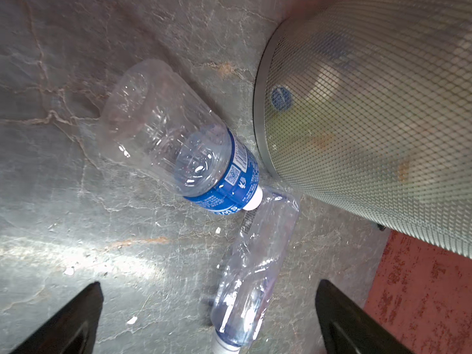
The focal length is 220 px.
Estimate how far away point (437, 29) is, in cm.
12.7
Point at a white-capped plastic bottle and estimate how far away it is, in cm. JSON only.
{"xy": [261, 242], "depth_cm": 22.8}
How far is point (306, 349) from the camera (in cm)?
44.5
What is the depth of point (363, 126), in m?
0.164
